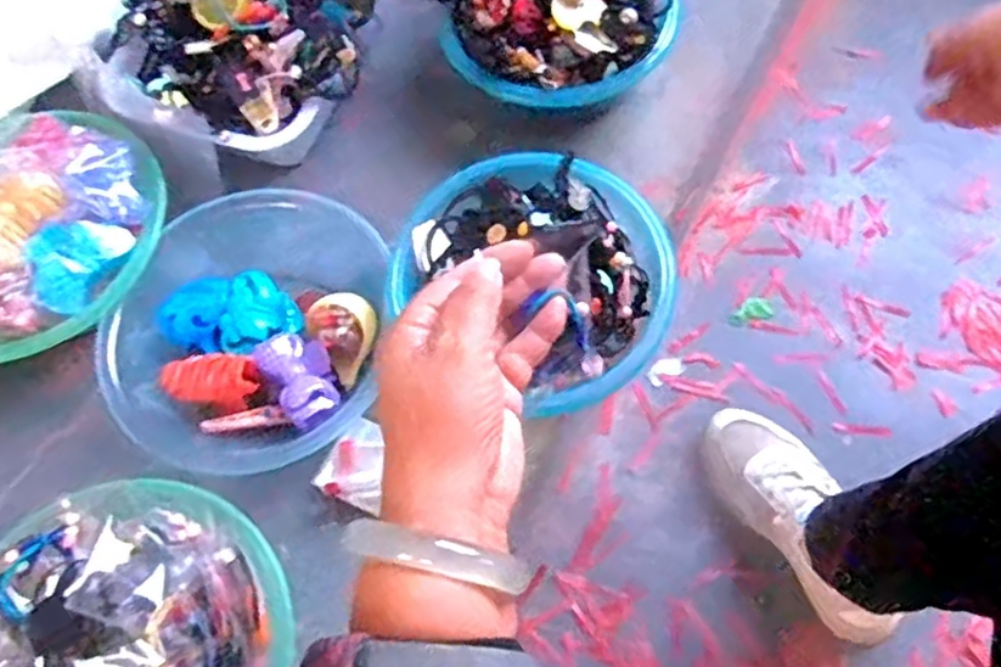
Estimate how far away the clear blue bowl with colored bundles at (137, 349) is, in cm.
65.3
